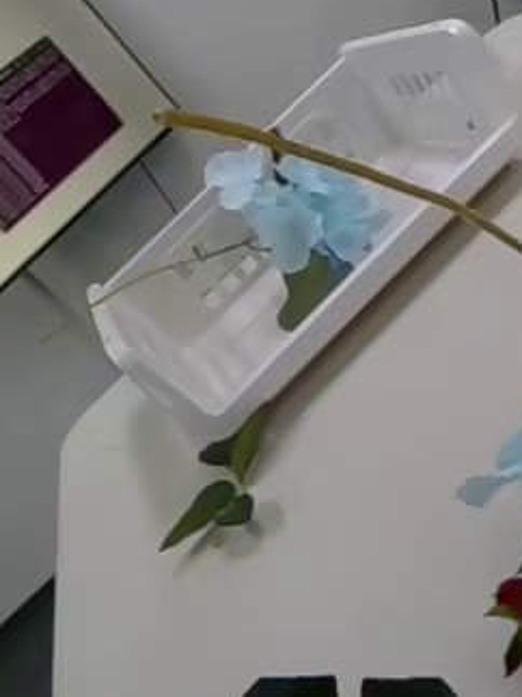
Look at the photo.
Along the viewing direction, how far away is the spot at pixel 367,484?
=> Approx. 50.2 centimetres.
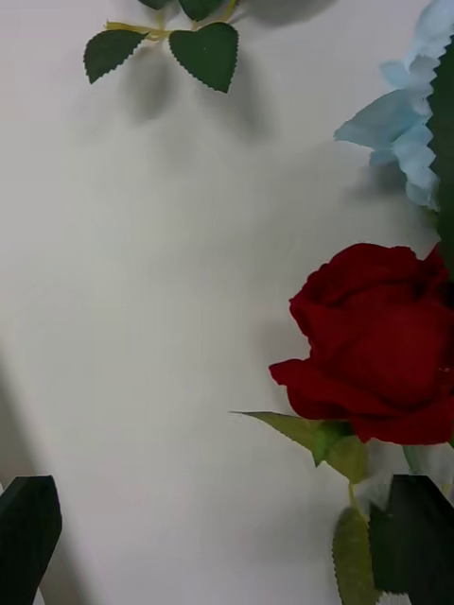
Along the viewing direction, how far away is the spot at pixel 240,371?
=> Approx. 19.8 centimetres.
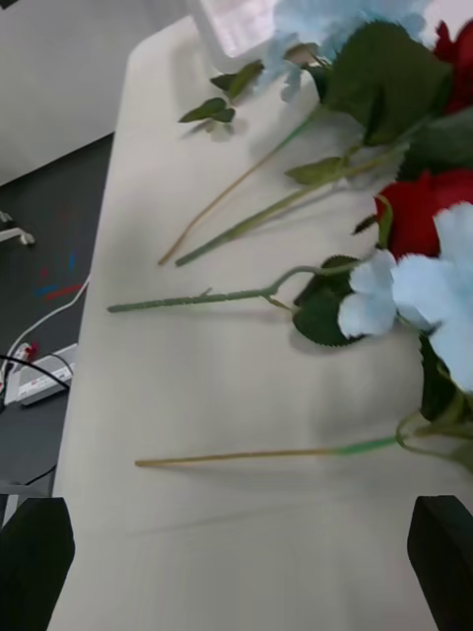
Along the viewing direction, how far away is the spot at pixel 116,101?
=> Approx. 222.1 centimetres.
